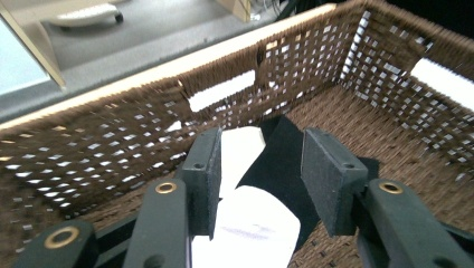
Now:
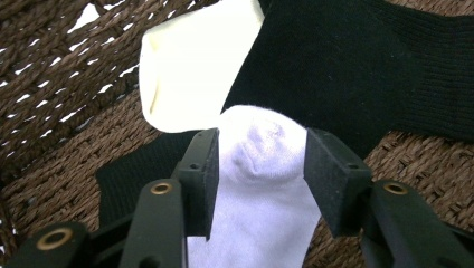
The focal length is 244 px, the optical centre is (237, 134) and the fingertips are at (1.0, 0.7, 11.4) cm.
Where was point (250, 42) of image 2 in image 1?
[258, 153]
